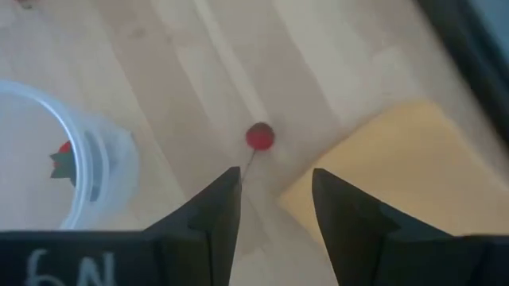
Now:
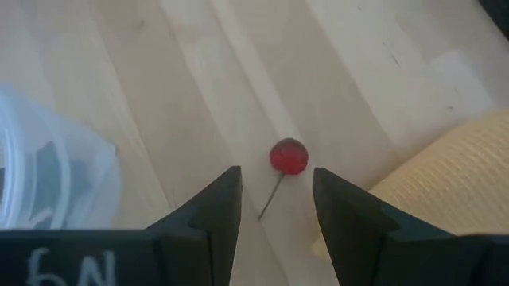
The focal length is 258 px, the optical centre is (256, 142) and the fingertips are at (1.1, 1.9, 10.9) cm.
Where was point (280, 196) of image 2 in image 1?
[254, 167]
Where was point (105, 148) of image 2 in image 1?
[123, 133]
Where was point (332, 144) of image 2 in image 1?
[294, 125]
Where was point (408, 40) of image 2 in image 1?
[356, 38]
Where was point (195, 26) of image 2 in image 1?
[185, 30]
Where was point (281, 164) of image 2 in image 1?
[255, 143]
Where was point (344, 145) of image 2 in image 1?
[303, 125]
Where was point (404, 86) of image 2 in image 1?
[351, 77]
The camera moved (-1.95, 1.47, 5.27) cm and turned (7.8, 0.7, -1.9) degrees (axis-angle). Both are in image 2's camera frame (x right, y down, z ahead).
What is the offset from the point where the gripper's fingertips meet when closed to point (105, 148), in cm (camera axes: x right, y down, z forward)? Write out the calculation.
Match in image 1: (123, 133)
Lens distortion: small
With the camera's turn undone = (123, 133) rotated by (-7.8, -0.7, 1.9) degrees = (118, 164)
Shift in y = 164 - 148 = 16 px
Pixels from centre = 164 - 142 = 22 px
Depth = (focal length * move down - pixels from centre * move ahead) / shift = (258 * 1.47 - 22 * 5.27) / 16 = (379.26 - 115.94) / 16 = 263.32 / 16 = 16.5 cm
Right of the camera = (x - centre x) * depth / focal length = (105 - 256) * 16.5 / 258 = -9.7 cm
Down from the camera = (y - centre y) * depth / focal length = (148 - 142) * 16.5 / 258 = 0.4 cm
From the fingertips = (right, down, depth) - fingertips = (-9.7, 0.4, 16.5) - (1.1, 1.9, 10.9) = (-10.8, -1.5, 5.6) cm
Between the fingers? no
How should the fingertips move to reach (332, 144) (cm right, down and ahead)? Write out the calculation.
Match in image 1: (294, 125)
Lens distortion: small
With the camera's turn undone = (294, 125) rotated by (-7.8, -0.7, 1.9) degrees = (291, 161)
Shift in x = 291 - 332 = -41 px
Pixels from centre = 291 - 256 = 35 px
Depth = (focal length * move right - pixels from centre * move ahead) / shift = (258 * (-1.95) - 35 * 5.27) / (-41) = (-503.1 - 184.45) / (-41) = -687.55 / (-41) = 16.8 cm
Right of the camera = (x - centre x) * depth / focal length = (332 - 256) * 16.8 / 258 = 4.9 cm
Down from the camera = (y - centre y) * depth / focal length = (144 - 142) * 16.8 / 258 = 0.1 cm
From the fingertips = (right, down, depth) - fingertips = (4.9, 0.1, 16.8) - (1.1, 1.9, 10.9) = (3.8, -1.8, 5.9) cm
Between the fingers? no
